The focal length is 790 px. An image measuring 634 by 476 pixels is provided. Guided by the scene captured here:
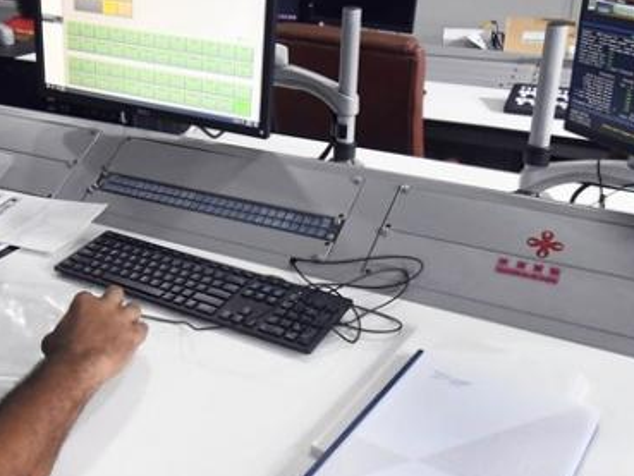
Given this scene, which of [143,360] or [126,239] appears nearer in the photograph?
[143,360]

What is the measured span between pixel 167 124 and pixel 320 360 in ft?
2.40

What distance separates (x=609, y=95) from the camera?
133 cm

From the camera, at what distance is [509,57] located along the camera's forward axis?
9.42ft

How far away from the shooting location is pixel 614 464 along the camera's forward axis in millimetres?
957

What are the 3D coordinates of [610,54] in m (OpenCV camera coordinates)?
(0.45, -0.29, 1.30)

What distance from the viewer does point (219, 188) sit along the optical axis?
4.73 feet

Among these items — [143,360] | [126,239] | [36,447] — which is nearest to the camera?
[36,447]

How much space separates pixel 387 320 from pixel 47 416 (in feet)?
1.72

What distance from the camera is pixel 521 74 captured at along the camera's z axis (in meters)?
2.83

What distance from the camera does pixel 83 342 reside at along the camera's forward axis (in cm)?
96

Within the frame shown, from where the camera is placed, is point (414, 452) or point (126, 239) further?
point (126, 239)

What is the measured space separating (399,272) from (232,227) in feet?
0.97

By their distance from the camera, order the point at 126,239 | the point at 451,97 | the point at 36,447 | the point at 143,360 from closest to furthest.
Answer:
the point at 36,447, the point at 143,360, the point at 126,239, the point at 451,97

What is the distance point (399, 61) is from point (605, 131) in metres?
0.85

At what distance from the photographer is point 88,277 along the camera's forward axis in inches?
48.0

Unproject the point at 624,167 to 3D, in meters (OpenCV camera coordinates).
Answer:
(0.50, -0.12, 1.40)

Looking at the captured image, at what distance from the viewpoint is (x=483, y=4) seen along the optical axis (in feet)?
14.3

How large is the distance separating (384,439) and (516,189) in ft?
2.33

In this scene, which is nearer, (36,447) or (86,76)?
(36,447)

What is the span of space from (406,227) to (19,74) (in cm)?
100

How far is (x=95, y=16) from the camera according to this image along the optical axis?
1.42 meters

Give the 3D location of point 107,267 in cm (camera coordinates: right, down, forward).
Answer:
(-34, 5, 124)
